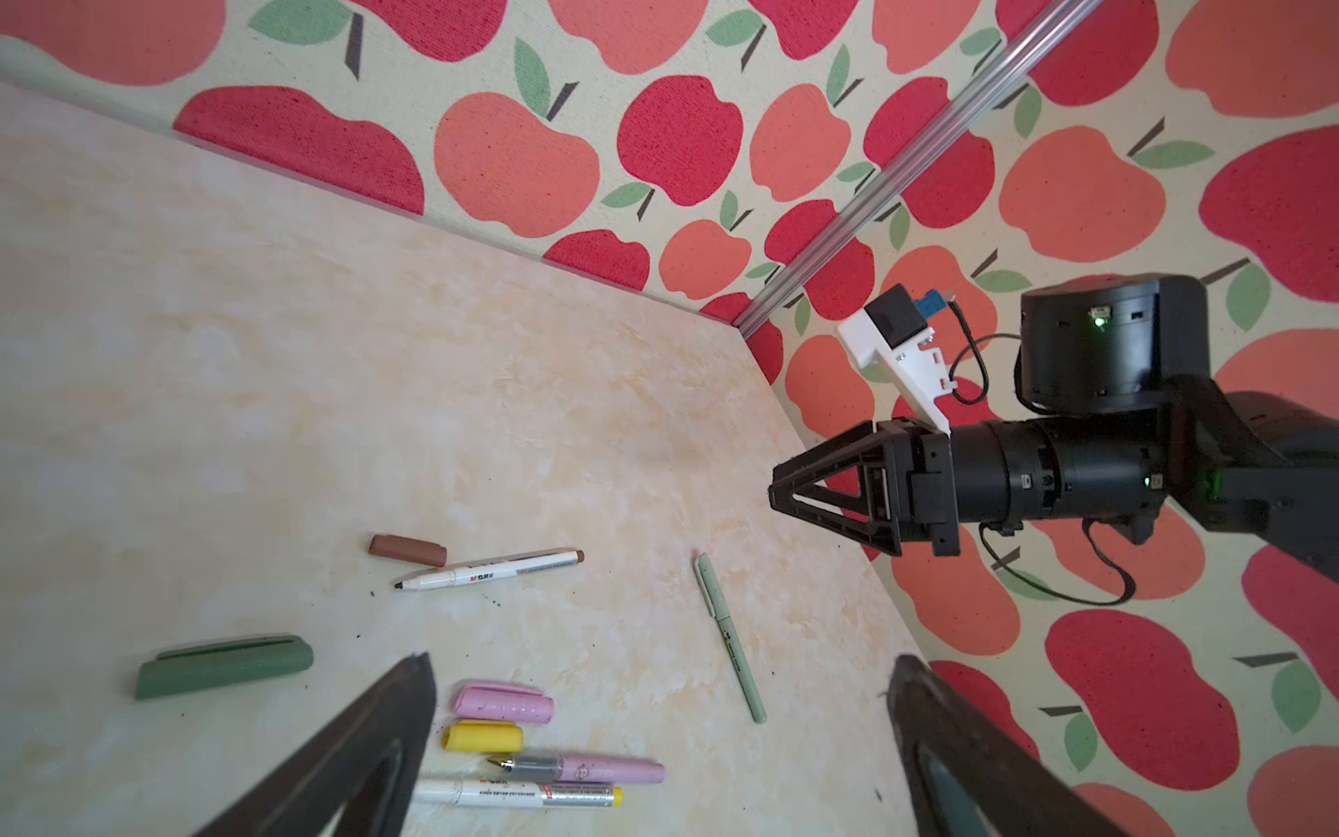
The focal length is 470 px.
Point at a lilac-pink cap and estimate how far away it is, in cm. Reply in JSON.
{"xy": [504, 705], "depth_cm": 26.7}
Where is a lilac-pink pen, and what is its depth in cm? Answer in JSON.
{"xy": [579, 768], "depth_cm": 27.5}
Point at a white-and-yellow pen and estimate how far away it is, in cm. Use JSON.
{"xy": [518, 794], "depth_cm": 24.9}
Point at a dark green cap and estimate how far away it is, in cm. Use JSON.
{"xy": [225, 665], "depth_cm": 20.4}
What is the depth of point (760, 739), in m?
0.386
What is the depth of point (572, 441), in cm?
43.6
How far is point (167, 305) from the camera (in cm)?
27.8
